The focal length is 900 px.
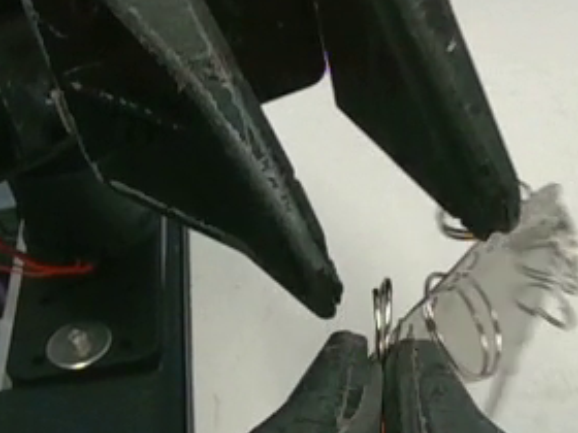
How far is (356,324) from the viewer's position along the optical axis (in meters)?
0.431

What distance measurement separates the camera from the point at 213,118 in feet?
0.492

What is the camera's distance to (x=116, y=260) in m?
0.474

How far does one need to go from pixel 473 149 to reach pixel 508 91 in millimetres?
438

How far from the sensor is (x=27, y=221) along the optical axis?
0.464 meters

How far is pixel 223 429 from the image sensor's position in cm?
39.5

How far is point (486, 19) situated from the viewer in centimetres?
65.3

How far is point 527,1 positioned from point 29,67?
41.4 cm

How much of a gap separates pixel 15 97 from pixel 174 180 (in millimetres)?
224

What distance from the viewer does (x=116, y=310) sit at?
448mm

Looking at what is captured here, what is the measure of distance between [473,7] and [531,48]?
2.96 inches

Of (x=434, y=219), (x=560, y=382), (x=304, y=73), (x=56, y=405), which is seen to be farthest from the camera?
(x=434, y=219)

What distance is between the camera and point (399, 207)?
1.629ft

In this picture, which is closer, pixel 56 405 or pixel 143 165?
pixel 143 165

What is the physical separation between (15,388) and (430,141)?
0.315 meters

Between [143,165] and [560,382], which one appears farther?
[560,382]

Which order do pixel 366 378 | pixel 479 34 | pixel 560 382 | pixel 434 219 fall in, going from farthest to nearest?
pixel 479 34, pixel 434 219, pixel 560 382, pixel 366 378

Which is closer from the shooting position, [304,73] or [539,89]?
[304,73]

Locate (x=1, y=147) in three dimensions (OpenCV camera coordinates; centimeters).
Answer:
(-12.3, -3.0, 40.8)

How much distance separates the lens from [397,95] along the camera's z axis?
0.565 feet

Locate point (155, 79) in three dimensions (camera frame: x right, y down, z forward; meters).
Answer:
(-0.025, -0.027, 0.182)

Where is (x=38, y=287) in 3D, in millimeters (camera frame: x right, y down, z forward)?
(-124, 36, 468)

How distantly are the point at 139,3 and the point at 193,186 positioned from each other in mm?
40
